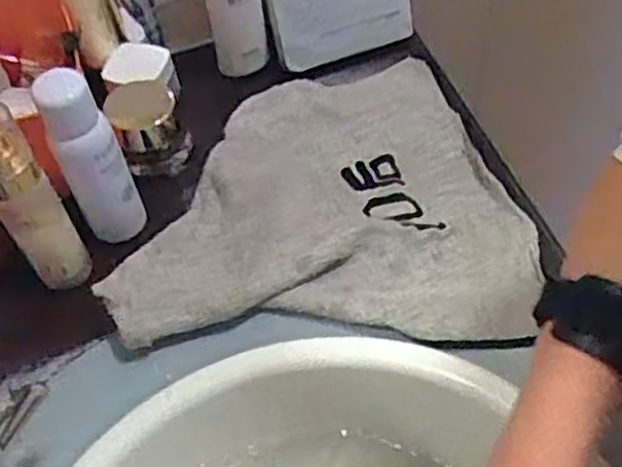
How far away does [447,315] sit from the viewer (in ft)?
1.655

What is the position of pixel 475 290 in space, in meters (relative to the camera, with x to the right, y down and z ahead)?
(0.117, 0.041, 0.520)

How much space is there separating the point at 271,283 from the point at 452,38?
1.488ft

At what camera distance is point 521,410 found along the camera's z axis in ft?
1.110

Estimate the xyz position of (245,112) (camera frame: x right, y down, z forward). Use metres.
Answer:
(-0.054, -0.099, 0.625)

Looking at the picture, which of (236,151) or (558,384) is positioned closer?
(558,384)

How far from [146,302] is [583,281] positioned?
29.2cm

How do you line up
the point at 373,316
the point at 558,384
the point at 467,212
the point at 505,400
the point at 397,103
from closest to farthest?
1. the point at 558,384
2. the point at 505,400
3. the point at 373,316
4. the point at 467,212
5. the point at 397,103

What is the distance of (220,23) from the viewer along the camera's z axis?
65.5 centimetres

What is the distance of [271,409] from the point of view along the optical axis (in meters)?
0.500

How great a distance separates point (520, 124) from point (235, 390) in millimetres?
600

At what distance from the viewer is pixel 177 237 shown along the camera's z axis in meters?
0.566

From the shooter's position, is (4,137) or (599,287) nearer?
(599,287)

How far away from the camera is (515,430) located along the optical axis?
334 millimetres

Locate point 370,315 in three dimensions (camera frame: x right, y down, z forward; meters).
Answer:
(0.041, 0.057, 0.507)

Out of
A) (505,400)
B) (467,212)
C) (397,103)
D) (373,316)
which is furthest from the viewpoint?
(397,103)

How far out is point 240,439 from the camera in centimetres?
50.0

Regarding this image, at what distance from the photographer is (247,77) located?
27.49 inches

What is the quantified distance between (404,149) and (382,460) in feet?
0.850

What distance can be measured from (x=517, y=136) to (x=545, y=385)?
0.662 metres

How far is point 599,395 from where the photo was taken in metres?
0.319

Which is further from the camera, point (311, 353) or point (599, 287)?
point (311, 353)

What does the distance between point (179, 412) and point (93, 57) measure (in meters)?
0.340
